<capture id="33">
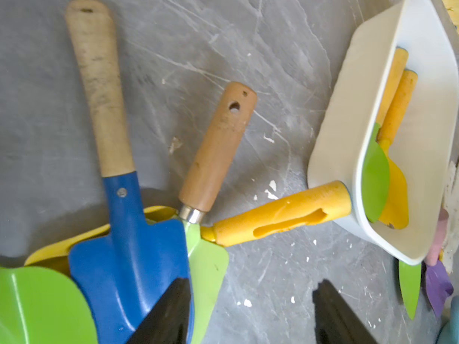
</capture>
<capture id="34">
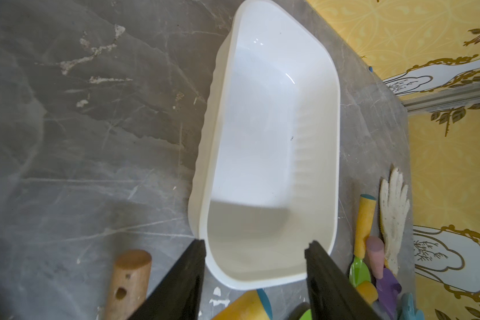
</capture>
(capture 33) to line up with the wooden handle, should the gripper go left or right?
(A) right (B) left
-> (B)
